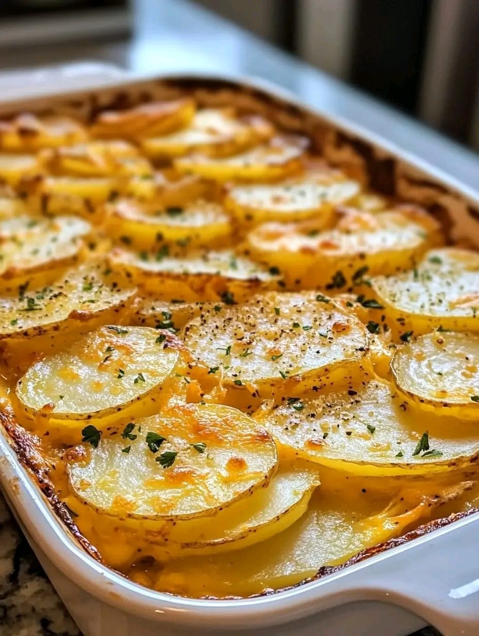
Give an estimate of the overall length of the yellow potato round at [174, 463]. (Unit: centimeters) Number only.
6.2
